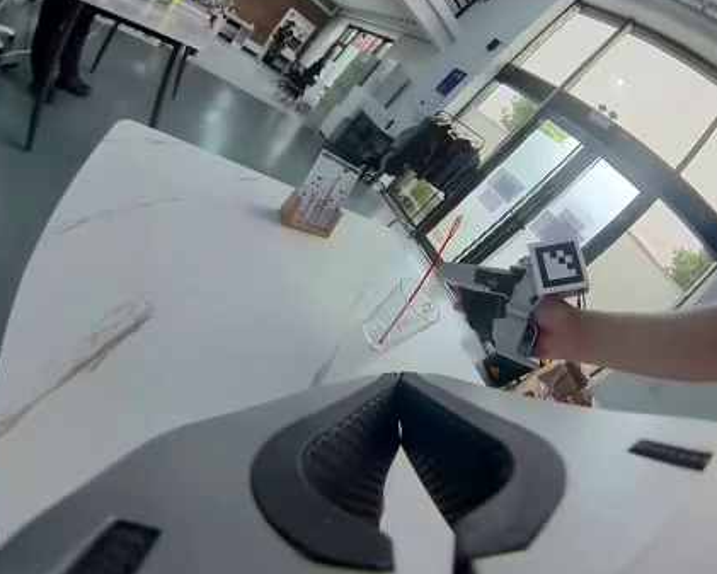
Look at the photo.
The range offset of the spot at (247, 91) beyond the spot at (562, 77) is 3ft.
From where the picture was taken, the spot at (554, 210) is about 7ft away.
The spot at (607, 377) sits 5ft from the camera.
